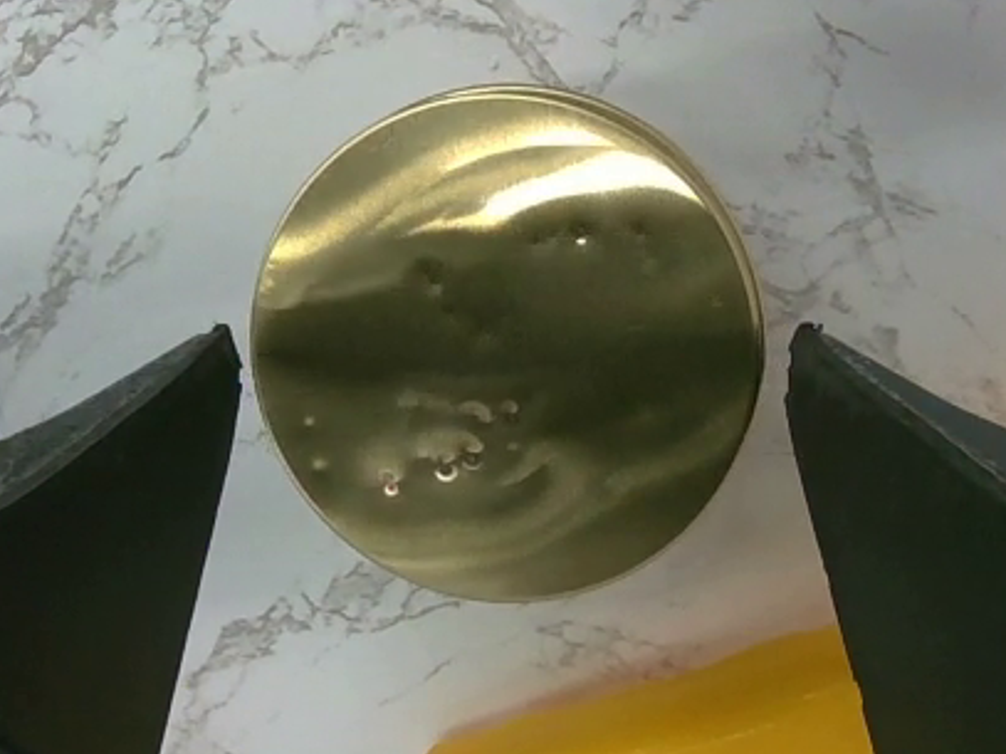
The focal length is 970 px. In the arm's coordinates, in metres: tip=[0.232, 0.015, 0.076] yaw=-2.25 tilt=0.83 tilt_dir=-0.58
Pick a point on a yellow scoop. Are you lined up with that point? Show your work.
Yellow scoop: at (750, 730)
Spot straight below the gripper: (509, 371)
Offset right in the picture ≈ 0.041 m
Offset up in the picture ≈ -0.073 m
Picture right, in the arm's axes = (cos(yaw), sin(yaw)) = (cos(-2.25), sin(-2.25)) = (-0.628, -0.778)
Picture up, in the arm's axes = (-sin(yaw), cos(yaw)) = (0.778, -0.628)
Move = offset right * picture right + offset up * picture up = 0.041 * (-0.628, -0.778) + (-0.073) * (0.778, -0.628) = (-0.083, 0.014) m
Target = tip + move = (0.232, 0.015) + (-0.083, 0.014) = (0.149, 0.029) m
Length of the move = sqrt((-0.083)^2 + 0.014^2) = 0.084 m
Lined up (within 0.02 m)? 0.084 >= 0.02, so no
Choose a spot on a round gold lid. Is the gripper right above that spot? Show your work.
Round gold lid: at (507, 320)
Spot straight below the gripper: (509, 371)
Offset right in the picture ≈ 0.000 m
Offset up in the picture ≈ 0.009 m
Picture right, in the arm's axes = (cos(yaw), sin(yaw)) = (cos(-2.25), sin(-2.25)) = (-0.628, -0.778)
Picture up, in the arm's axes = (-sin(yaw), cos(yaw)) = (0.778, -0.628)
Move = offset right * picture right + offset up * picture up = 0.000 * (-0.628, -0.778) + 0.009 * (0.778, -0.628) = (0.007, -0.006) m
Target = tip + move = (0.232, 0.015) + (0.007, -0.006) = (0.239, 0.009) m
Length of the move = sqrt(0.007^2 + (-0.006)^2) = 0.009 m
Lined up (within 0.02 m)? 0.009 < 0.02, so yes
